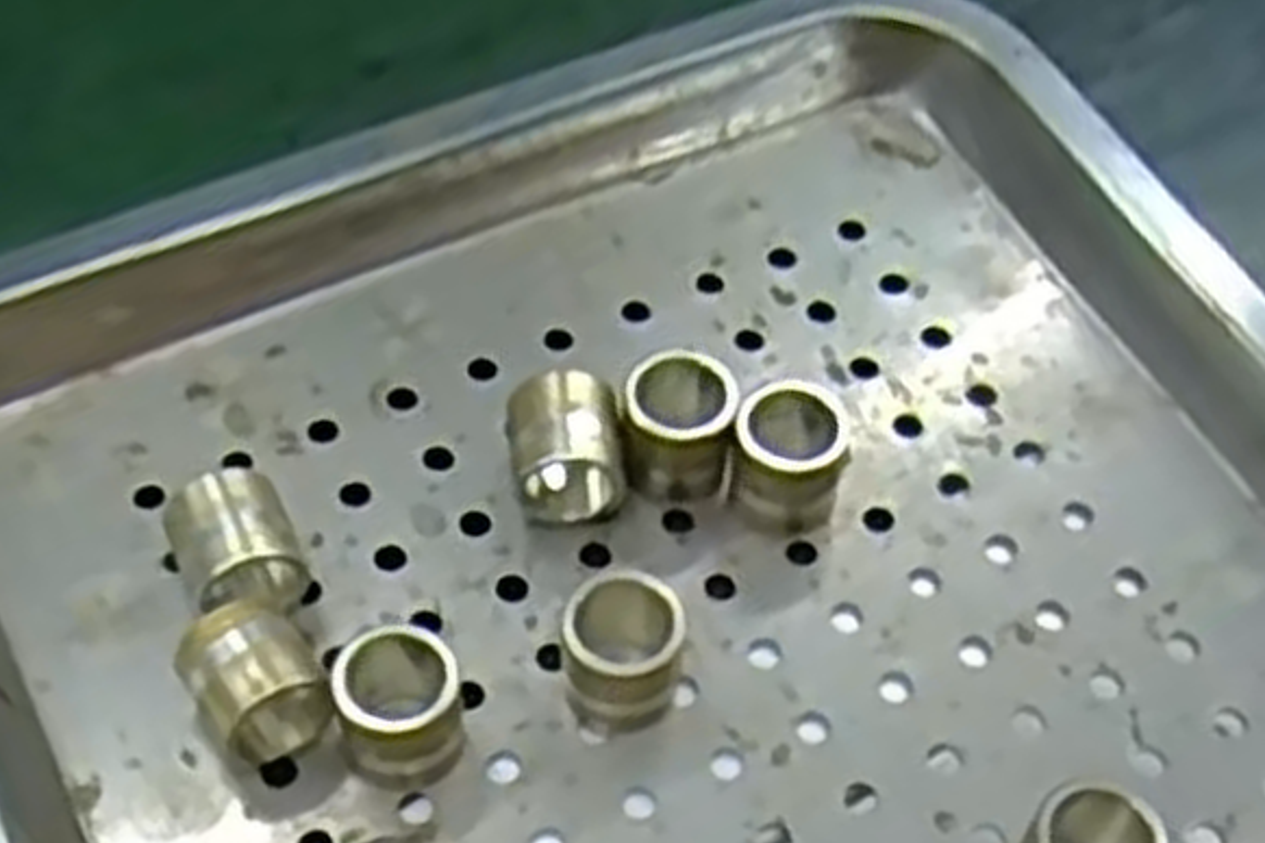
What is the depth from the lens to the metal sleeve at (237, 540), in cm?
30.2
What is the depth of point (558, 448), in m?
0.305
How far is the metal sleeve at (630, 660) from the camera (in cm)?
29.1
